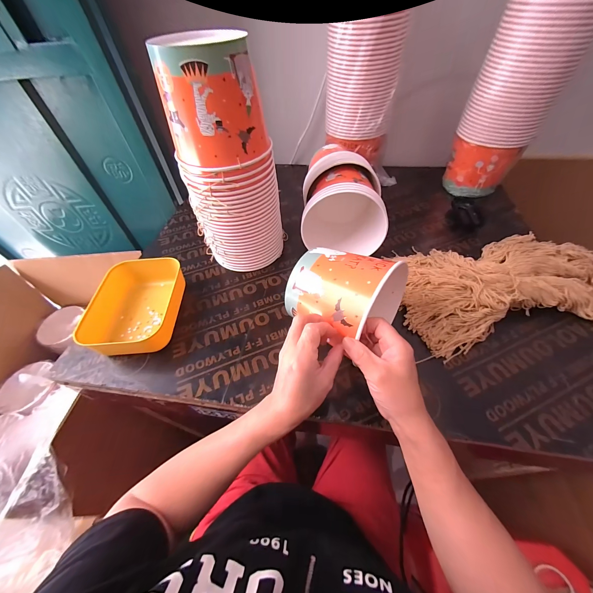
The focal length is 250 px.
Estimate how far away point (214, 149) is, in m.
0.393
